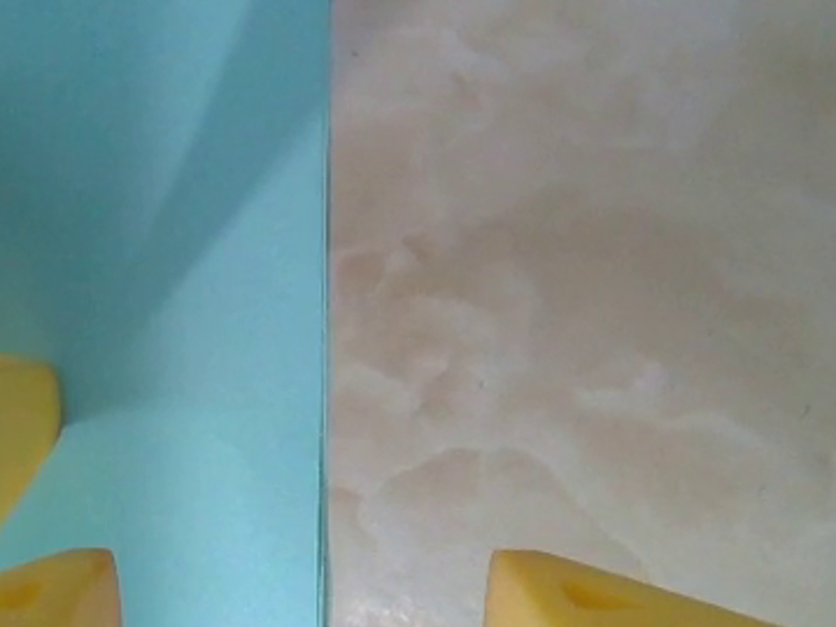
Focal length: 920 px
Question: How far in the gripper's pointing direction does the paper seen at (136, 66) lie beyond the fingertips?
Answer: 11.1 cm

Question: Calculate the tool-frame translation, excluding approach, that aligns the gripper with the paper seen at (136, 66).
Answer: Left 3.2 cm / up 2.6 cm

